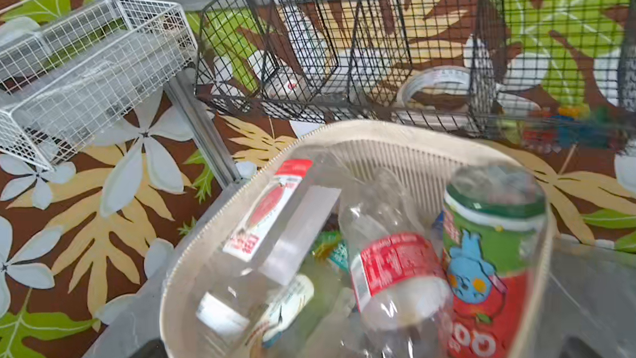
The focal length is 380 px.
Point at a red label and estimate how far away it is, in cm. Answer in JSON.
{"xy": [400, 258], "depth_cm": 24.4}
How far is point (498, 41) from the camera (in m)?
0.448
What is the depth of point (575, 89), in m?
0.442
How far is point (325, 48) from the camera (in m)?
0.560
